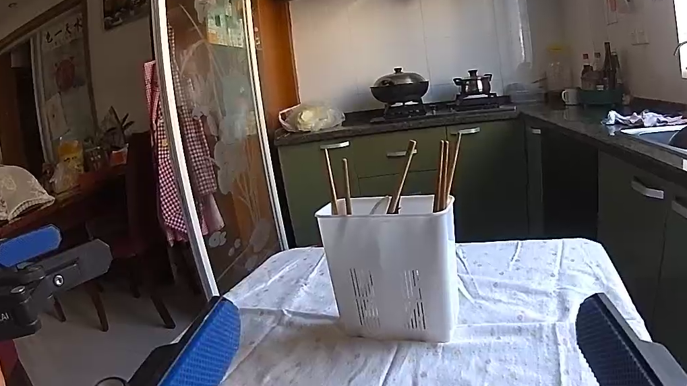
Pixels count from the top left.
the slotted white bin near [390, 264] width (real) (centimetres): 14.1
